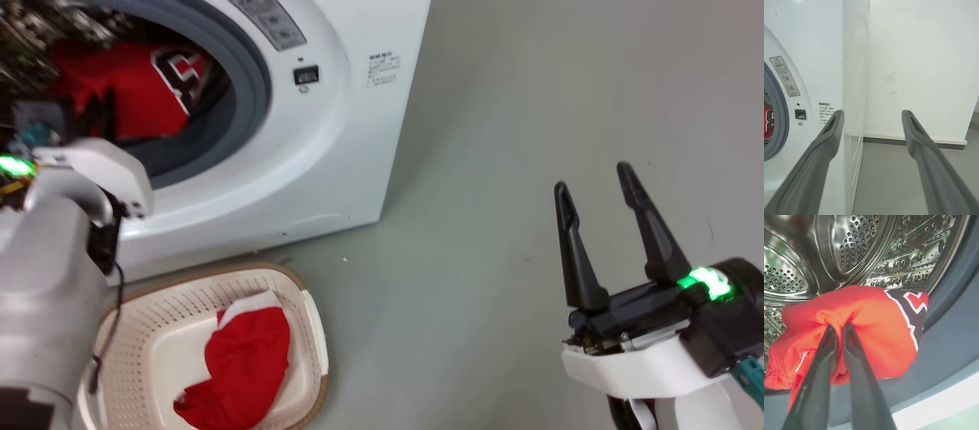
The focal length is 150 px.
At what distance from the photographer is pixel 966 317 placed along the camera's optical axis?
0.514ft

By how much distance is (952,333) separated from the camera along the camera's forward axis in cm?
16.5

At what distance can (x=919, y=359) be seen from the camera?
18.1cm

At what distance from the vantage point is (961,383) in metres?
0.151

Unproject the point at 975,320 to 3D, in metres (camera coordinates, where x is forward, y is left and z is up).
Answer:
(0.148, -0.092, 0.002)

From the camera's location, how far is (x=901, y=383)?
6.99 inches

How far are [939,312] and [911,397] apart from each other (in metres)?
0.098

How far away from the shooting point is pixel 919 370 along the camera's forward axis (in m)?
0.175

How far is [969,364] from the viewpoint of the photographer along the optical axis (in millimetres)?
147

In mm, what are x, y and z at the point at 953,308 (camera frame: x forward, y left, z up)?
(170, -85, 15)

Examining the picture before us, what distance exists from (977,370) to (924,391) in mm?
51

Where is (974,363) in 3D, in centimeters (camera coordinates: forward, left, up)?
(14.5, -8.8, -3.6)

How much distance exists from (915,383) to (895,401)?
0.030 metres

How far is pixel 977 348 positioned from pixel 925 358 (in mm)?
49

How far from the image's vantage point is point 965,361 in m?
0.149

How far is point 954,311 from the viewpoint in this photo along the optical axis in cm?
16.8

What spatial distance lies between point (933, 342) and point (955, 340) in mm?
22
